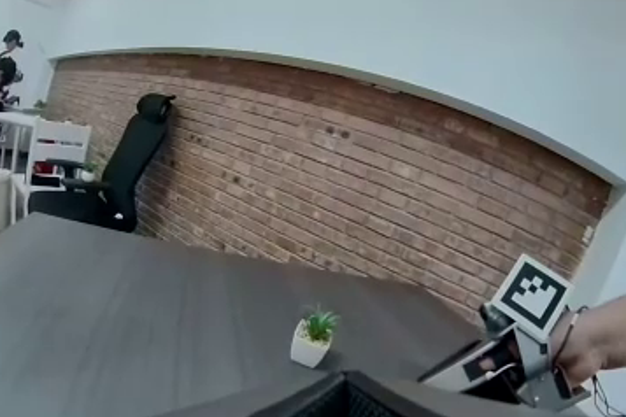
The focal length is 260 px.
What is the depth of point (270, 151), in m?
1.164
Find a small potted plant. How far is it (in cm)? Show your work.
Location: (313, 335)
Endpoints: (300, 363), (325, 313)
Span in the image = √((325 - 300)² + (363 - 313)²) = 56 px
Physical span ≈ 8.3 cm
Depth = focal length · physical span / span in the image = 260 · 8.3 / 56 = 38.5 cm
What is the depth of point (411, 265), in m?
1.018
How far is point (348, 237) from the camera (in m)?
1.089
